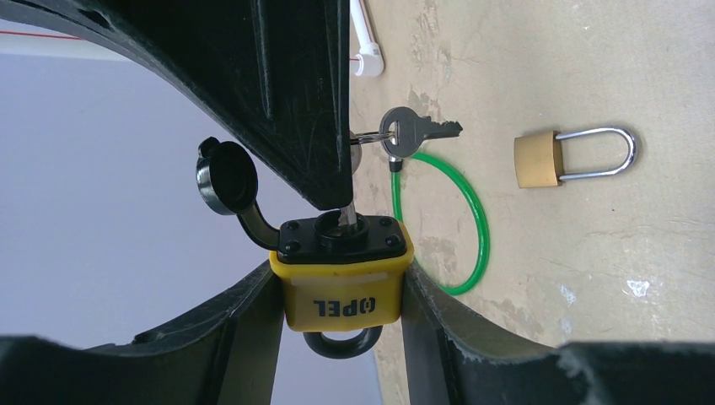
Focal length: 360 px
distance camera the surface at (628, 25)
Answer:
30.5 centimetres
camera-to-surface at (232, 263) minus camera-to-surface at (487, 293)?
Answer:
20.3 centimetres
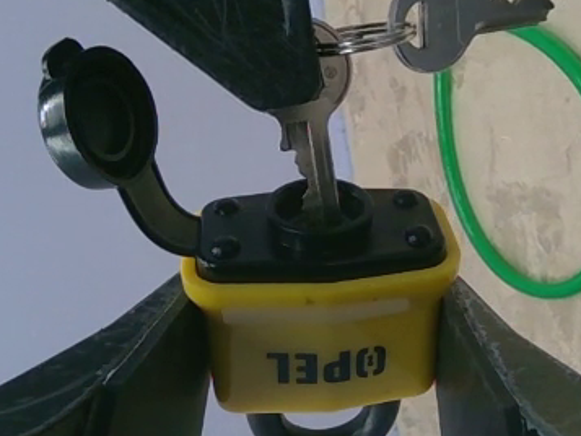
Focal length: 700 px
distance camera the surface at (342, 283)
Answer:
12.0 centimetres
camera-to-surface at (44, 290) minus camera-to-surface at (476, 135)?
Answer:
11.6 centimetres
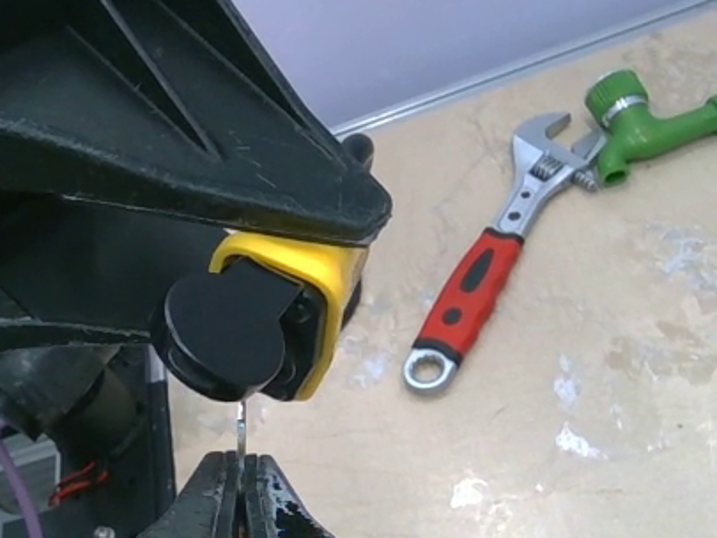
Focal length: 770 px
distance camera the surface at (89, 344)
Answer:
18.6 centimetres
camera-to-surface at (641, 312) minus camera-to-surface at (624, 514)?
Answer:
7.8 centimetres
